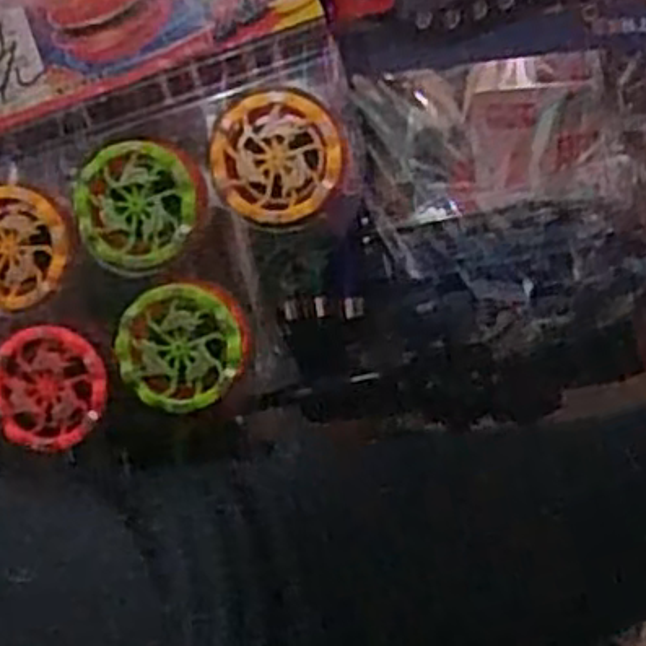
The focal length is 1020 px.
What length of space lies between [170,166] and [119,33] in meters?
0.048

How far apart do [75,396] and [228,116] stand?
10.9 cm

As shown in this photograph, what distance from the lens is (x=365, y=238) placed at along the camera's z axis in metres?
0.358

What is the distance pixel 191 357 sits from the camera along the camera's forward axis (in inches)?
13.47

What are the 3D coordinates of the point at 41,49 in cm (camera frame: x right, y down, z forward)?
(-9.6, -9.3, 34.6)

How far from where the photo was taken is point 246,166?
33.2cm

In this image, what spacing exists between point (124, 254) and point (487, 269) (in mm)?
126

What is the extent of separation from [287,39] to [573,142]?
0.109m

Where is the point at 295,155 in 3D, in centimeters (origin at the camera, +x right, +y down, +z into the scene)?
(-0.9, -5.5, 32.9)

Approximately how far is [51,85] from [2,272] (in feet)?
0.219

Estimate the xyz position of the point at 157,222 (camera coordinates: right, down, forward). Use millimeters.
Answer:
(-56, -34, 344)

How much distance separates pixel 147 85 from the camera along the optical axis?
342mm

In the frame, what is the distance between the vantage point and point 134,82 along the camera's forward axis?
1.125 feet

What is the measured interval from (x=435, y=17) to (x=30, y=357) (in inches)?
7.17

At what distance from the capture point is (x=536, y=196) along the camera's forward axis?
1.189ft

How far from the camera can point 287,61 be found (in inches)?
13.14

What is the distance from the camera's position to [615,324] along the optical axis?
0.369 m

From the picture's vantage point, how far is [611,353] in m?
0.377
